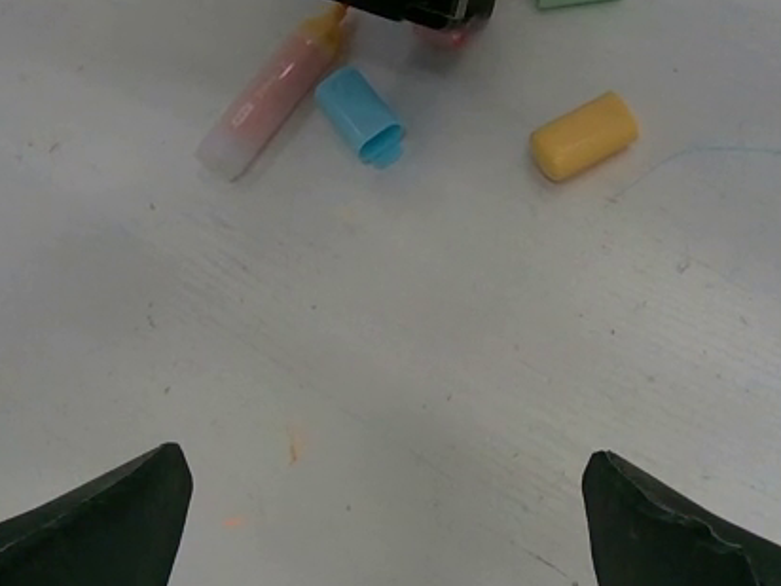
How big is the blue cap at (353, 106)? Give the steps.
True span ≈ 4.7 cm
Opposite edges: (328, 76), (396, 160)
Span in the image = √((396 − 328)² + (160 − 76)²) = 108 px
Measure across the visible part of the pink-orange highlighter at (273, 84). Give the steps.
True span ≈ 2.2 cm
Opposite edges: (259, 72), (297, 104)
Span in the image = √((297 − 259)² + (104 − 72)²) = 50 px
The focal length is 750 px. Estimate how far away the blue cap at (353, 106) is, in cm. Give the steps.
Depth = focal length × true span / span in the image = 750 × 4.7 / 108 = 32.6 cm
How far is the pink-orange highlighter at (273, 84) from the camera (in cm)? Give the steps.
Depth = focal length × true span / span in the image = 750 × 2.2 / 50 = 33.0 cm
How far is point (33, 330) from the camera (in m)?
0.335
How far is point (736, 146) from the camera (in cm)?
30.5
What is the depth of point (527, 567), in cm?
27.4
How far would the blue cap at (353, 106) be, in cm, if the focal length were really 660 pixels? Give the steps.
Depth = focal length × true span / span in the image = 660 × 4.7 / 108 = 28.7 cm
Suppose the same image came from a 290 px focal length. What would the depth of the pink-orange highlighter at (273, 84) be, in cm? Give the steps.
Depth = focal length × true span / span in the image = 290 × 2.2 / 50 = 12.8 cm
